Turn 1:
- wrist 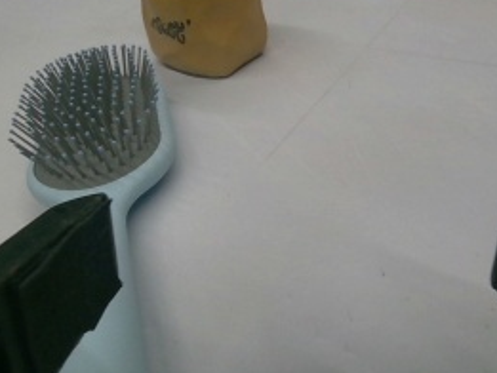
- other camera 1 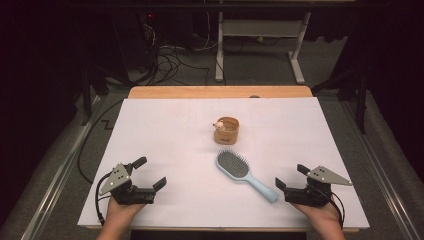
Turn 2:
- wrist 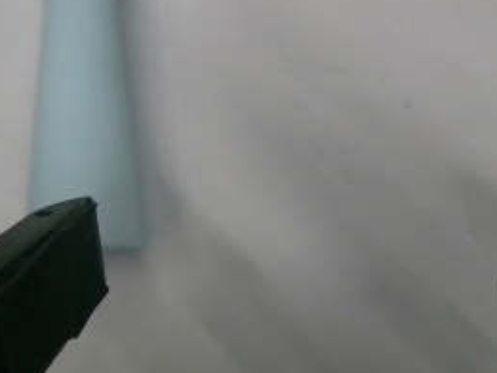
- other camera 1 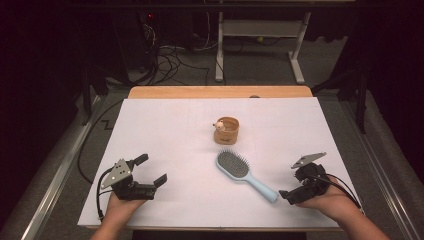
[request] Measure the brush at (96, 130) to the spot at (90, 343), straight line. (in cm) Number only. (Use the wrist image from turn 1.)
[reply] 10.7
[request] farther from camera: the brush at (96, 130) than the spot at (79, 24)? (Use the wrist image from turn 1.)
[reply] no
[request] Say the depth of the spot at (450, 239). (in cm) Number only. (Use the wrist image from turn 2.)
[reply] 12.7
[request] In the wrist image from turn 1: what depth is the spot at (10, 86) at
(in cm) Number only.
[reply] 31.4
